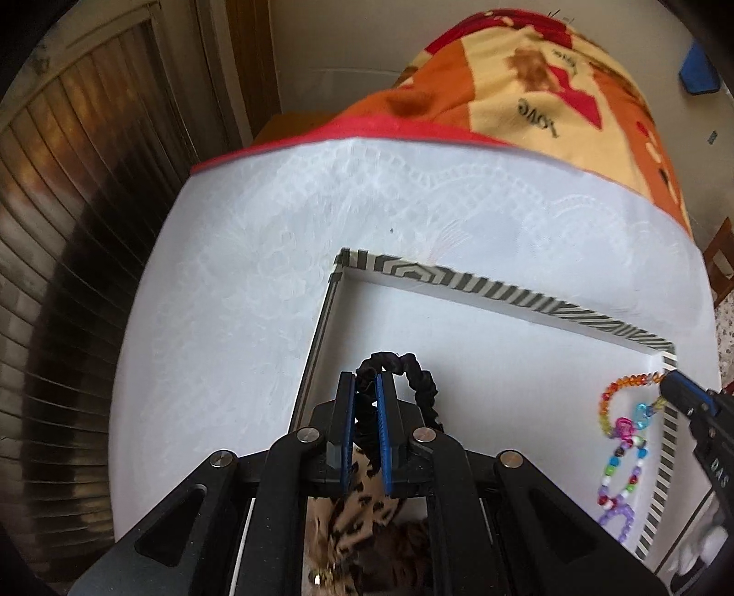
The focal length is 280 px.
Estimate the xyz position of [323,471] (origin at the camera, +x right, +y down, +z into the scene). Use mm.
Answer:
(-12, 44, 66)

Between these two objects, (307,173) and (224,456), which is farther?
(307,173)

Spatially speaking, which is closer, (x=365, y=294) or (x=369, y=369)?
(x=369, y=369)

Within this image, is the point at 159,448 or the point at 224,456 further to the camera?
the point at 159,448

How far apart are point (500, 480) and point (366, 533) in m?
0.087

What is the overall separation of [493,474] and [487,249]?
158 mm

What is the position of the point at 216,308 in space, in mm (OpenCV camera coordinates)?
(-104, 0, 176)

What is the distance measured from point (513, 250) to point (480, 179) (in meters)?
0.058

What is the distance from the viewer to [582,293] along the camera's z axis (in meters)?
0.182

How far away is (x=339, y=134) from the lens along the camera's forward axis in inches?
7.28

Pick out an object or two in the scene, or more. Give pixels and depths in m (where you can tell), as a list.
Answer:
- black scrunchie (413,376): 0.137 m
- slatted wooden door (69,206)
- leopard-print scrunchie (363,500): 0.112 m
- white lace cloth (230,298)
- orange bracelet (620,390)

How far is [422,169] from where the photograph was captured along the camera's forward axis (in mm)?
184

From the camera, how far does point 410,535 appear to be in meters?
0.119

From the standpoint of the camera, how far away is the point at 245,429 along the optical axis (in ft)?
0.496

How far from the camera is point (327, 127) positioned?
7.46 inches

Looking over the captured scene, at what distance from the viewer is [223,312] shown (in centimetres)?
17.5

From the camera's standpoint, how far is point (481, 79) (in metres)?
0.206

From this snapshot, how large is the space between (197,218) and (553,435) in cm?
32.3
